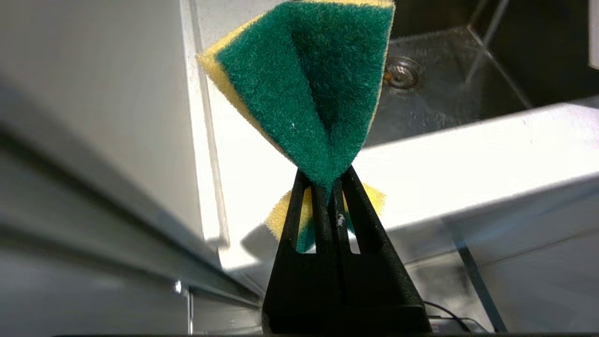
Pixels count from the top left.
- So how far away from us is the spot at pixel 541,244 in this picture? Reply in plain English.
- The estimated depth of the spot at pixel 541,244 from the camera is 750 mm.
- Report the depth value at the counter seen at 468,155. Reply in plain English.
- The distance from the camera to the counter seen at 468,155 is 368 mm.
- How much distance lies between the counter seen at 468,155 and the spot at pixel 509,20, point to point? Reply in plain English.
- Taking depth into account, the counter seen at 468,155 and the spot at pixel 509,20 are 495 mm apart.
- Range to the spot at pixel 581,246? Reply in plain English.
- From where the picture was taken, the spot at pixel 581,246 is about 644 mm away.
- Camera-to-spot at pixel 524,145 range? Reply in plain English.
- Judging by eye, the spot at pixel 524,145 is 374 mm from the camera.
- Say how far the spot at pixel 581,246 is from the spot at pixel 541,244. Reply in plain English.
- A straight line from the spot at pixel 581,246 to the spot at pixel 541,244 would be 109 mm long.
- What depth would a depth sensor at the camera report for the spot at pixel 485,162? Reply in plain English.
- Judging by eye, the spot at pixel 485,162 is 363 mm from the camera.
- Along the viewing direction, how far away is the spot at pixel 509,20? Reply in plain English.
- The spot at pixel 509,20 sits 658 mm from the camera.
